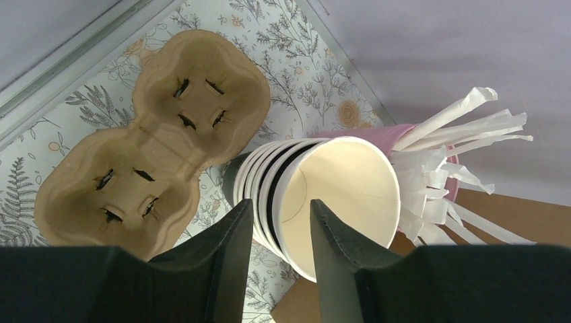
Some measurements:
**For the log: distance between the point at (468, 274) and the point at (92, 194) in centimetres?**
29.2

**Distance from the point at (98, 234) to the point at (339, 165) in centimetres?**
19.8

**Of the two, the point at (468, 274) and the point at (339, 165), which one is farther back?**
point at (339, 165)

